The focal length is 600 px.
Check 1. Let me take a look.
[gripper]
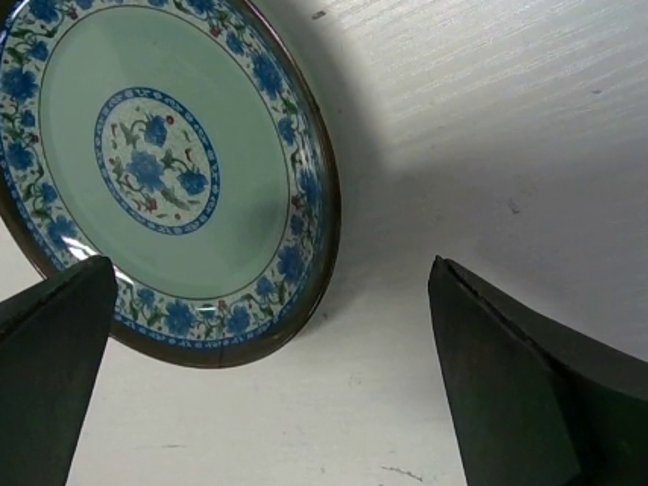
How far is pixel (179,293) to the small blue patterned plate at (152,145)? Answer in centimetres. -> 5.8 cm
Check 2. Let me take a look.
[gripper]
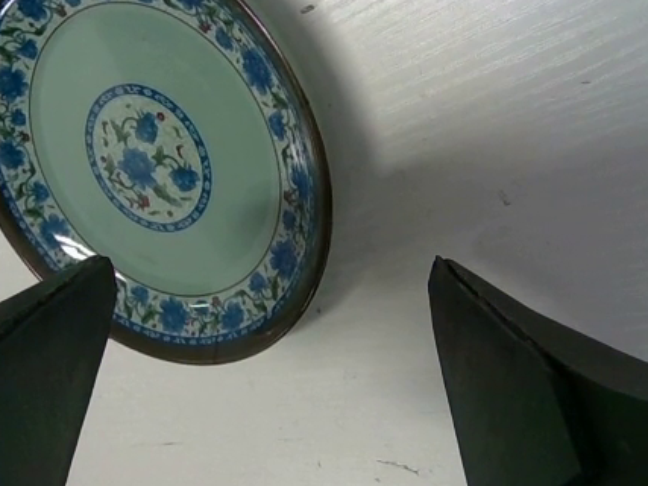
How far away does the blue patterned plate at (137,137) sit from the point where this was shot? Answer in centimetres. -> 19.9 cm
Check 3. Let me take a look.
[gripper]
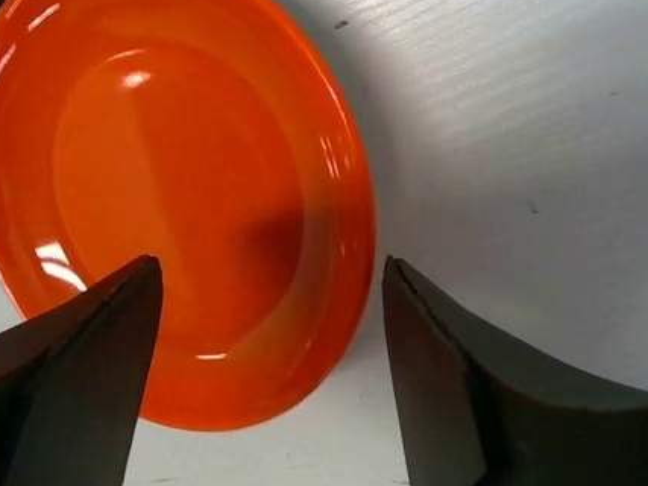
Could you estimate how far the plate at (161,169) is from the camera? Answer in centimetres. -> 19.1 cm
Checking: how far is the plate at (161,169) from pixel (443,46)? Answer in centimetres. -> 9.6 cm
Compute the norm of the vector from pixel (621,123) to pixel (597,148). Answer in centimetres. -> 0.8 cm
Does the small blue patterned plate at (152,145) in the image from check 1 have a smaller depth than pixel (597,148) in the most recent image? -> no
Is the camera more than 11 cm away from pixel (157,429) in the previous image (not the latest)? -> yes
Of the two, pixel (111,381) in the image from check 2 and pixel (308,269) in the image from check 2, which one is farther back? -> pixel (111,381) in the image from check 2
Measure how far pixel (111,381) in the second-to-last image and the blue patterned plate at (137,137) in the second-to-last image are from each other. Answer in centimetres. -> 13.2 cm
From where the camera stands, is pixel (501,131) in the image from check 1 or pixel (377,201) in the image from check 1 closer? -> pixel (501,131) in the image from check 1
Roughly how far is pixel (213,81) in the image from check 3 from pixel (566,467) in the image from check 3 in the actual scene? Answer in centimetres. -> 14.6 cm
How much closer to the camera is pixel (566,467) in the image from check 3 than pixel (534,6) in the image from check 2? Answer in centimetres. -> 8.0 cm
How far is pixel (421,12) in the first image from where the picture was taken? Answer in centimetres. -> 14.7 cm
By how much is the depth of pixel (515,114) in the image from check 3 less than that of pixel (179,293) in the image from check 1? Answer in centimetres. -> 6.5 cm
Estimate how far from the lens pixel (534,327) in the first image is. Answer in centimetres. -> 10.2 cm
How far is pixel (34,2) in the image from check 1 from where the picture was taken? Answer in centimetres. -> 18.5 cm
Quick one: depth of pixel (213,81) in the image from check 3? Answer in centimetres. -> 17.2 cm
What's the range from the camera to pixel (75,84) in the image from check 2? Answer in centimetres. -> 19.9 cm
